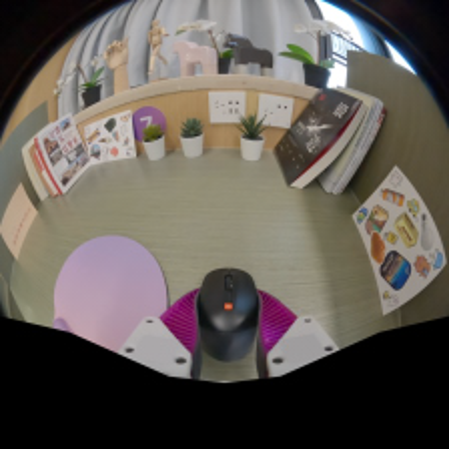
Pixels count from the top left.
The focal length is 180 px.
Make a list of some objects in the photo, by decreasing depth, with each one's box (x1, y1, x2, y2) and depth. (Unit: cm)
sticker sheet: [84, 110, 136, 164], 40.7 cm
small potted succulent: [142, 124, 166, 160], 39.2 cm
small potted succulent: [180, 118, 204, 158], 38.1 cm
purple round sign: [132, 106, 166, 142], 38.0 cm
small potted succulent: [237, 114, 267, 160], 36.5 cm
white wall socket: [259, 94, 295, 128], 36.0 cm
white wall socket: [208, 90, 247, 122], 35.9 cm
black book: [275, 88, 367, 188], 24.5 cm
purple round mouse pad: [54, 237, 168, 351], 18.9 cm

